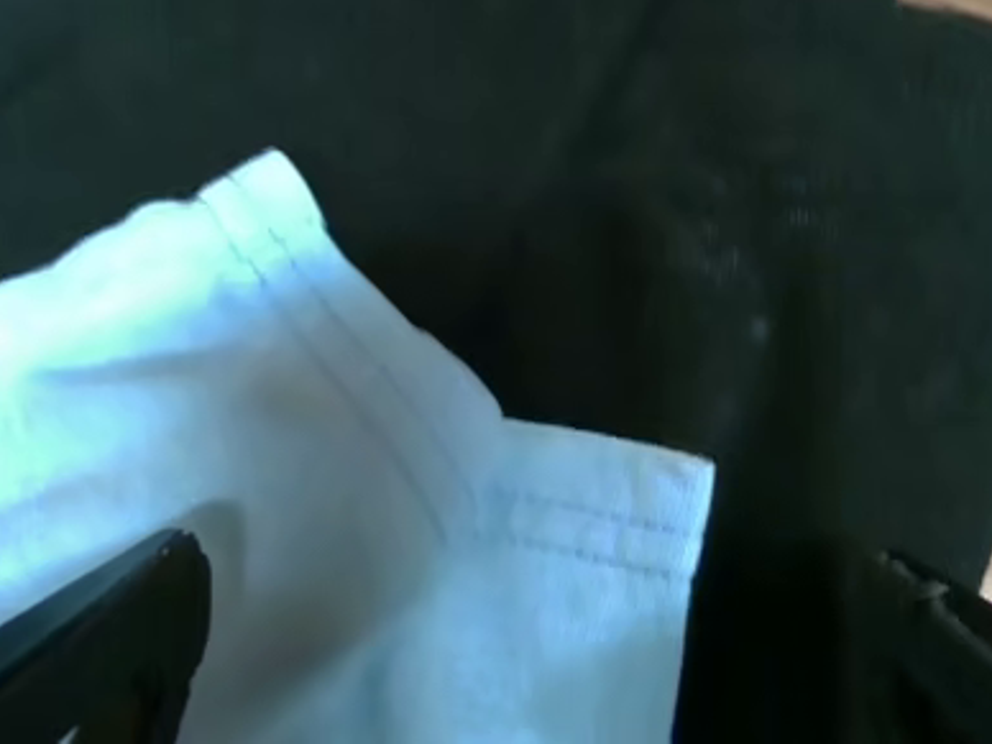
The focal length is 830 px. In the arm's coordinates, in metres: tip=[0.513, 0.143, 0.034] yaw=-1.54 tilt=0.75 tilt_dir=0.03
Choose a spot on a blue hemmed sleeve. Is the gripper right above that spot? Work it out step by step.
Blue hemmed sleeve: pixel (256, 492)
Spot straight below the gripper: (531, 571)
Gap right in the image ≈ -0.038 m
Gap up in the image ≈ 0.011 m
Image right, in the arm's axes = (cos(yaw), sin(yaw)) = (cos(-1.54), sin(-1.54)) = (0.031, -1.000)
Image up, in the arm's axes = (-sin(yaw), cos(yaw)) = (1.000, 0.031)
Move = gap right * image right + gap up * image up = -0.038 * (0.031, -1.000) + 0.011 * (1.000, 0.031) = (0.010, 0.038) m
Target = tip + move = (0.513, 0.143) + (0.010, 0.038) = (0.523, 0.181) m
Length of the move = sqrt(0.010^2 + 0.038^2) = 0.039 m
Lined up (within 0.02 m)? 0.039 >= 0.02, so no
